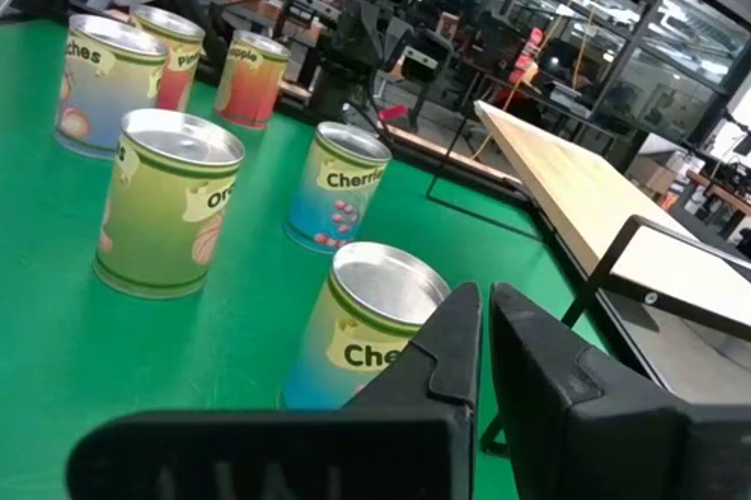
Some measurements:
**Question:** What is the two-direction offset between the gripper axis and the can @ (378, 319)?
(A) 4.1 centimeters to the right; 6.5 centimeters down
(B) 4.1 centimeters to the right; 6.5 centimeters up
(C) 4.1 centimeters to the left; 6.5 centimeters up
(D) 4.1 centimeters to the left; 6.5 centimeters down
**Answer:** (D) 4.1 centimeters to the left; 6.5 centimeters down

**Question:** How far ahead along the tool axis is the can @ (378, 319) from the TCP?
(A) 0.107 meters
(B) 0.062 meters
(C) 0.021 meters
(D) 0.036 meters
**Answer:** (A) 0.107 meters

